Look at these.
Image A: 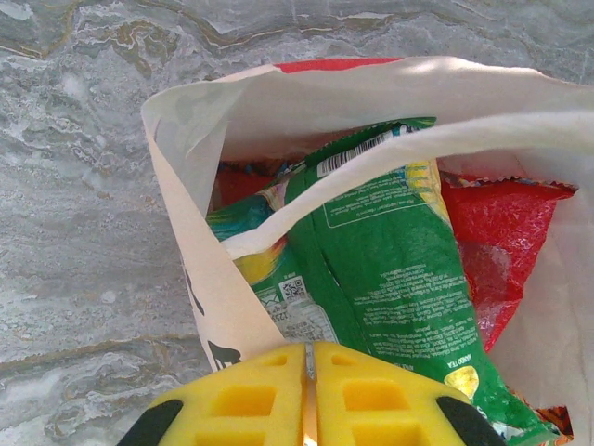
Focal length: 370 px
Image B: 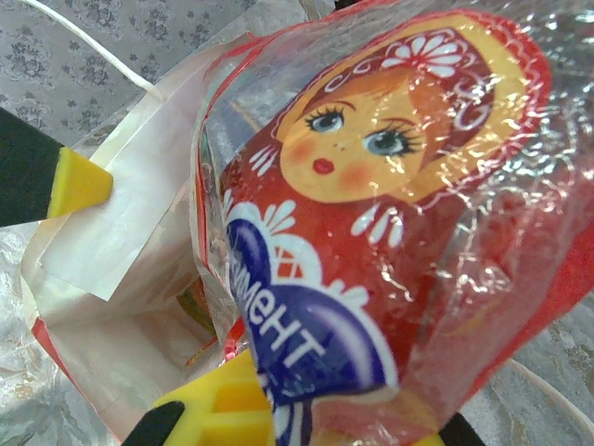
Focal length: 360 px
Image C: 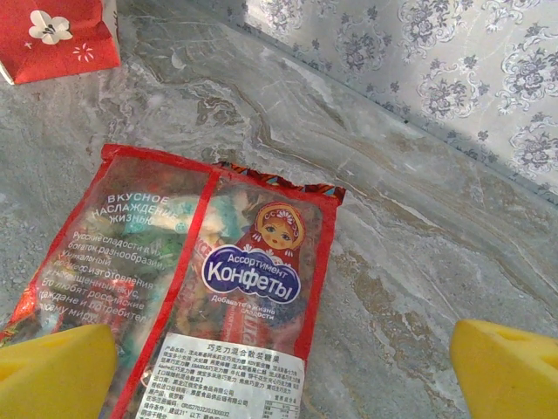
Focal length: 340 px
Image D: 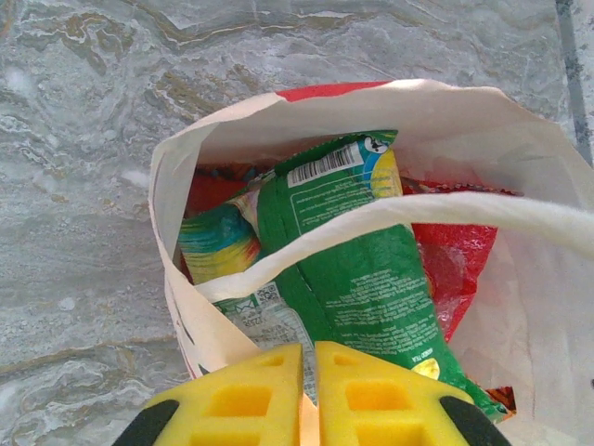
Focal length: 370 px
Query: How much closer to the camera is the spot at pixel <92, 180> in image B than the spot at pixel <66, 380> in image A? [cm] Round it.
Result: 10cm
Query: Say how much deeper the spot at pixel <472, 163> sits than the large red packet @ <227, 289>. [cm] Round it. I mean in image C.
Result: 15cm
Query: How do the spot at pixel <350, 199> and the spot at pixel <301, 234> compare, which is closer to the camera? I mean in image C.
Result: The spot at pixel <301, 234>
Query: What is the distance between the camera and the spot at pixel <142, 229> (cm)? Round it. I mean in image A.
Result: 30cm
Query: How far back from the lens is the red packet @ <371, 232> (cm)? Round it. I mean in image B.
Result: 6cm
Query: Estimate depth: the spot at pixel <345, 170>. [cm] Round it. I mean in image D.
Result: 15cm
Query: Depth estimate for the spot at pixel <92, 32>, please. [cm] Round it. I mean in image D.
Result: 29cm
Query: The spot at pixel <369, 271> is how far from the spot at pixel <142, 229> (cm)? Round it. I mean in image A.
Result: 23cm
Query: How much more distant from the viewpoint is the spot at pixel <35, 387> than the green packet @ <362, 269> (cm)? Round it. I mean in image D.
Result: 13cm
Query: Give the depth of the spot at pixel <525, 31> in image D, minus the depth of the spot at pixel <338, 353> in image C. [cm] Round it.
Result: 29cm
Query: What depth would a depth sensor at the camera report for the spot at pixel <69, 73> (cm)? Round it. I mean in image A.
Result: 29cm
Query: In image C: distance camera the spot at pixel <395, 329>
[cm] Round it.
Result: 27cm
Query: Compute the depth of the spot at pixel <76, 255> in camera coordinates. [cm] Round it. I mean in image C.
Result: 23cm
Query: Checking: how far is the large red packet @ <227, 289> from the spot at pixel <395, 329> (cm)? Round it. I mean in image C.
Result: 14cm
